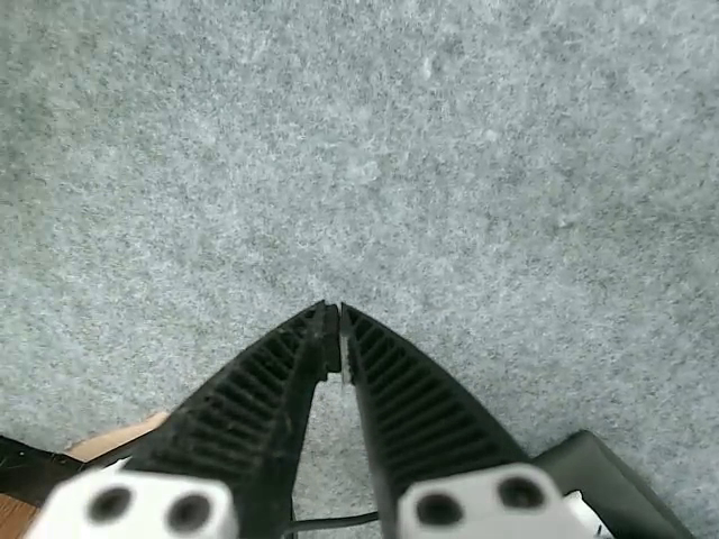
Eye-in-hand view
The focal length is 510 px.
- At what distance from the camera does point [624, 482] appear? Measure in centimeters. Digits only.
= 25.1
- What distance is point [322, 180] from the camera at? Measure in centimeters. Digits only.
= 20.5
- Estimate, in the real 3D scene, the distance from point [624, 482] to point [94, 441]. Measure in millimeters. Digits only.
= 266
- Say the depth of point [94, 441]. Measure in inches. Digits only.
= 10.3
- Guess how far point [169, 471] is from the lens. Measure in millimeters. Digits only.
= 81
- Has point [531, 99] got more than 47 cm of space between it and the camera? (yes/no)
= no
